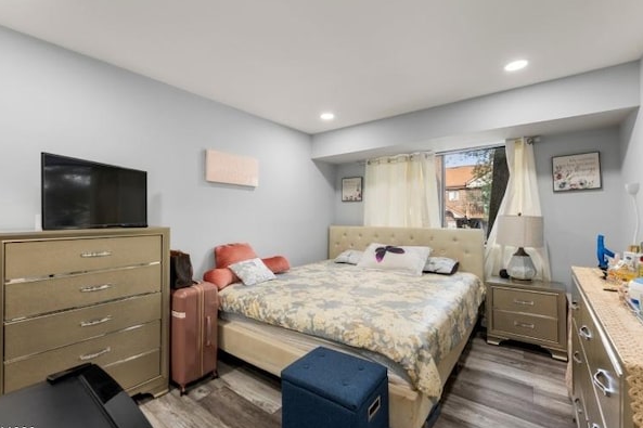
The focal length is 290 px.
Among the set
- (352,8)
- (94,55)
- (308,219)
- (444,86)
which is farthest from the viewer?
(308,219)

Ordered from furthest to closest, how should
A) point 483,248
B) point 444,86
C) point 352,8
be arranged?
point 483,248
point 444,86
point 352,8

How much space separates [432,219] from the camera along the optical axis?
3.76m

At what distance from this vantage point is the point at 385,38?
6.41ft

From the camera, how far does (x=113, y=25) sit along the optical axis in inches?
73.1

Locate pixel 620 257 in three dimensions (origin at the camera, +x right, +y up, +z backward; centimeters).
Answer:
(191, -28, -186)

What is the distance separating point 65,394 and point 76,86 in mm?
2146

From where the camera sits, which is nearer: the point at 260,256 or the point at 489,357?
the point at 489,357

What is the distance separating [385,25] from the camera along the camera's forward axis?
5.98 ft

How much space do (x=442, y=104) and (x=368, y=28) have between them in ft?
5.15

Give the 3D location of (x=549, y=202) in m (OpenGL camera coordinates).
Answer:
(2.40, 0.13, -3.07)

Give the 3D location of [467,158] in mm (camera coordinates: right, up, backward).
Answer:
(1854, 701, -3700)

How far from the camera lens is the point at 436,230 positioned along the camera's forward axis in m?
3.57

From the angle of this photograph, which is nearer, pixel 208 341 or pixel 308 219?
pixel 208 341

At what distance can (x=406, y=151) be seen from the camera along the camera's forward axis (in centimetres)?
378

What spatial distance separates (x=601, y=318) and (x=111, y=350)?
2615 mm

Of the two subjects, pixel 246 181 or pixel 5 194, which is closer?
pixel 5 194

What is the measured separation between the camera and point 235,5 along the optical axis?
168 cm

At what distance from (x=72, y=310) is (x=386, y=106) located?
3124 millimetres

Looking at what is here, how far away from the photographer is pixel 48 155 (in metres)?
1.77

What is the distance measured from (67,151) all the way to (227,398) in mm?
2116

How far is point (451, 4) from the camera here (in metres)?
1.63

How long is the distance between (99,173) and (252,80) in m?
1.40
